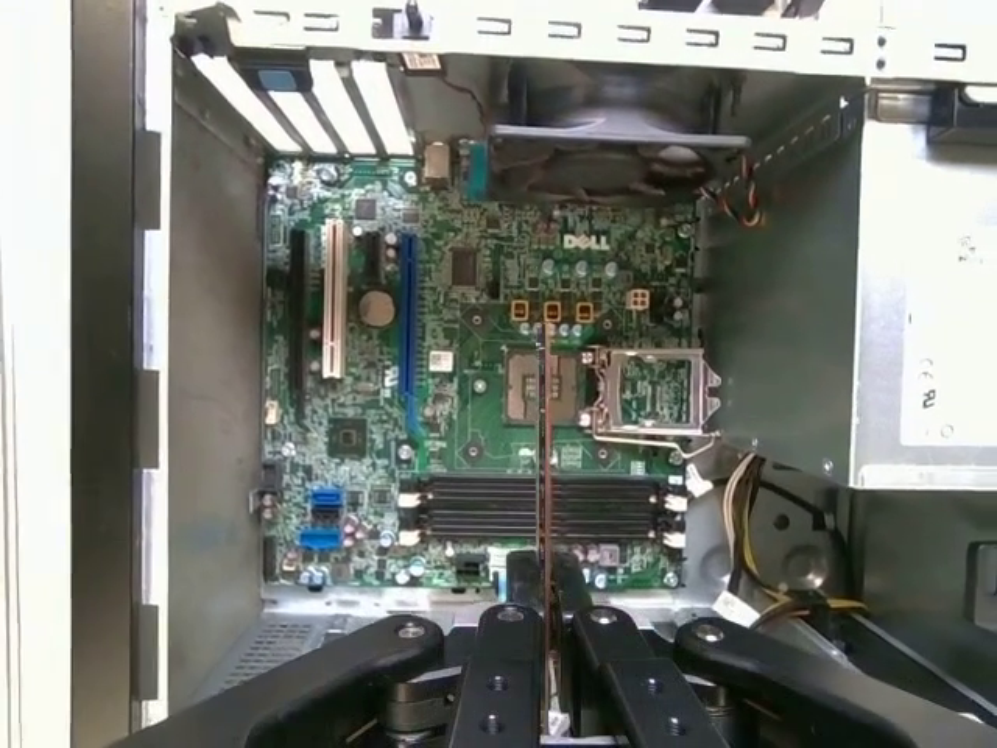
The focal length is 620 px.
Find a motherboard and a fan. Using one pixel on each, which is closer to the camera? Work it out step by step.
Motherboard: at (413, 289), depth ≈ 34.4 cm
Fan: at (594, 133), depth ≈ 20.9 cm
Depths: 20.9 < 34.4
Closer: fan
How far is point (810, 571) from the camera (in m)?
0.377
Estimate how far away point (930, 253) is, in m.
0.215
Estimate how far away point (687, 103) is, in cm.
21.3
